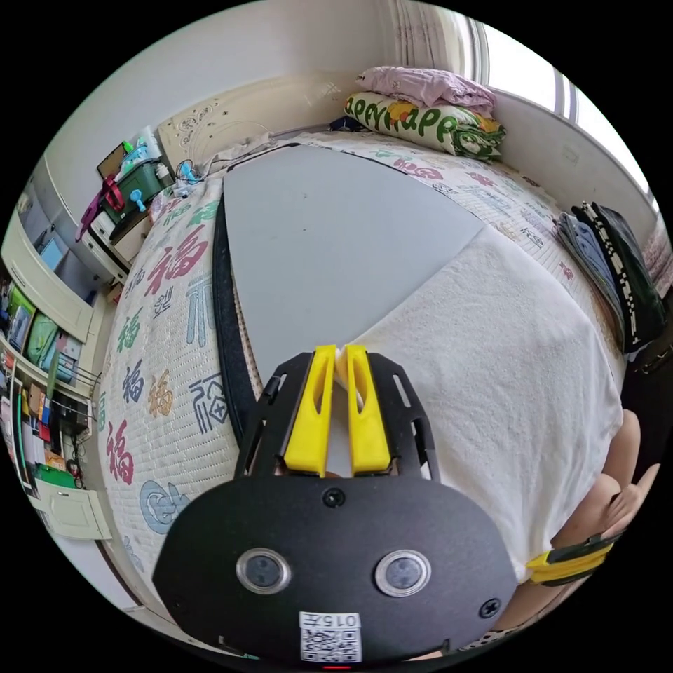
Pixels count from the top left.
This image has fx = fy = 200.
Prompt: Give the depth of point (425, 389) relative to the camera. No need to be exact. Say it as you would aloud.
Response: twenty-one centimetres

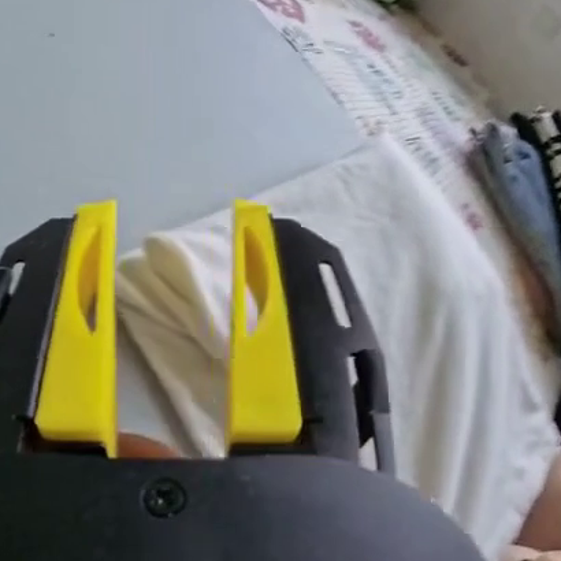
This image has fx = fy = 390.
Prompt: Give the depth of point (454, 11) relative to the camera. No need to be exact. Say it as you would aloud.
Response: one hundred seventy centimetres

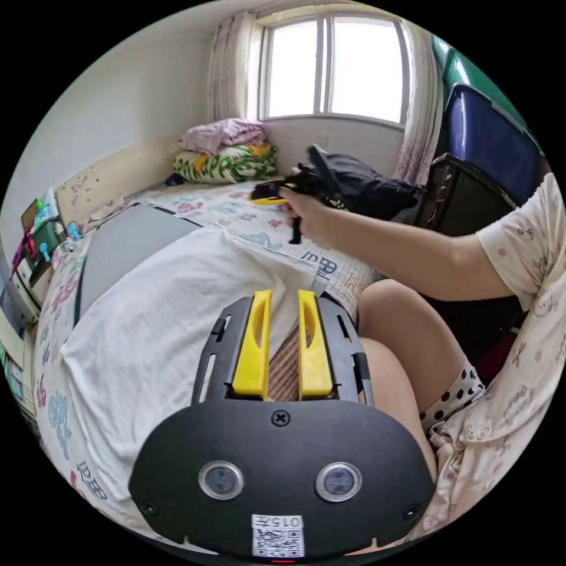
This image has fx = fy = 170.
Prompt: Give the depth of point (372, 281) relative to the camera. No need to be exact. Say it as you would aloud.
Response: fifty-seven centimetres

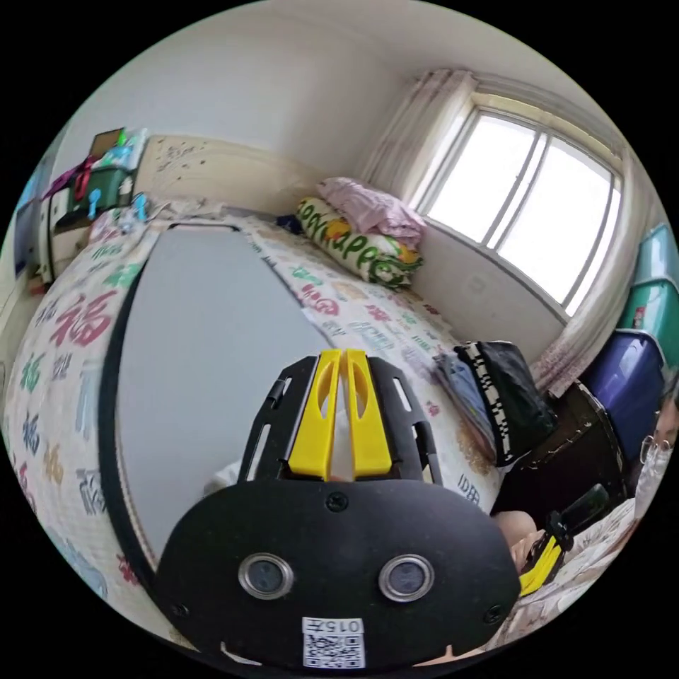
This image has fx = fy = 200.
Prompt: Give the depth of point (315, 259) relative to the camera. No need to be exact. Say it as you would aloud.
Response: one hundred fifty-six centimetres

